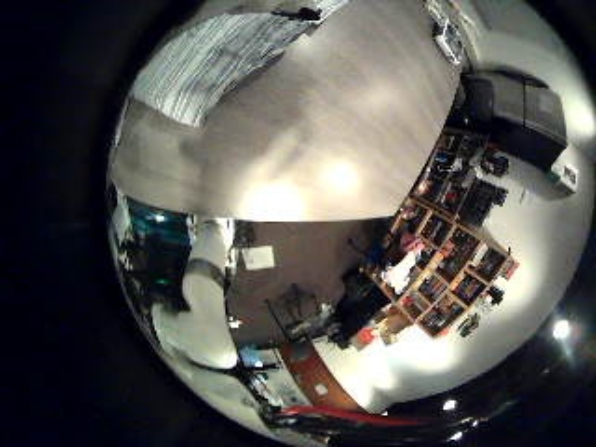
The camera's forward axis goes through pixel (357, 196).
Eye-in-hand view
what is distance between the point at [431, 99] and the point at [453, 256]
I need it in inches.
76.6
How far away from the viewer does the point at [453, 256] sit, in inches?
61.8
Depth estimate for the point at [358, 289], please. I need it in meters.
1.722
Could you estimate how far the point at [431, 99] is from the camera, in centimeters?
38.4
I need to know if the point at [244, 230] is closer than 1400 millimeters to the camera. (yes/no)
Yes
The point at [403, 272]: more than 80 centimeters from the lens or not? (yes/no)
Yes
